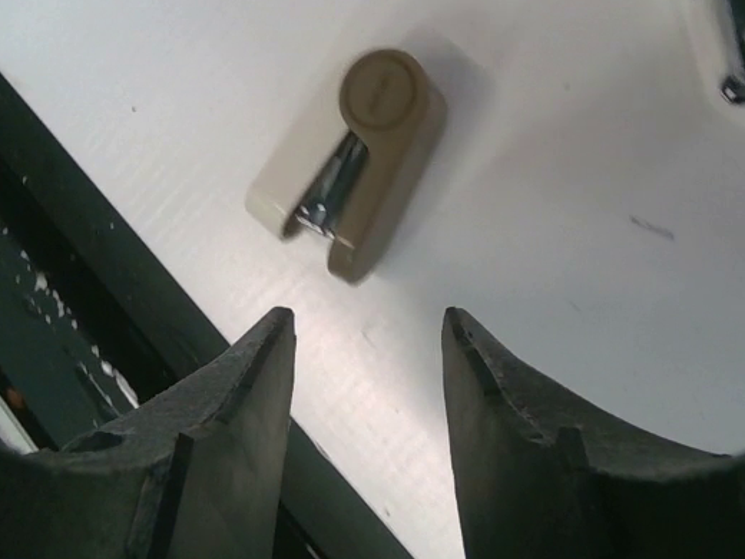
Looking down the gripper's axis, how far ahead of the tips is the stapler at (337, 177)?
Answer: about 4.6 centimetres
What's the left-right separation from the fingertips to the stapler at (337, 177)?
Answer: left by 0.9 centimetres
